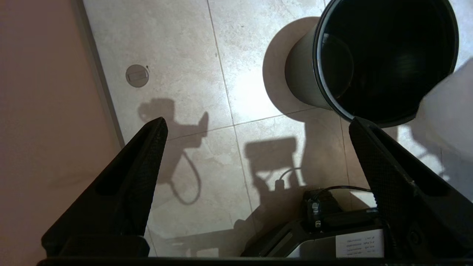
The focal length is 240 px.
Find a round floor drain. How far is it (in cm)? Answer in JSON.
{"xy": [137, 72], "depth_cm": 63.4}
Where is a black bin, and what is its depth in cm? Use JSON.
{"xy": [373, 57], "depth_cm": 57.9}
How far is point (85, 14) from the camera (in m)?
0.590
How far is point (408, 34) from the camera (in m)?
0.477
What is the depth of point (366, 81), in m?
0.614
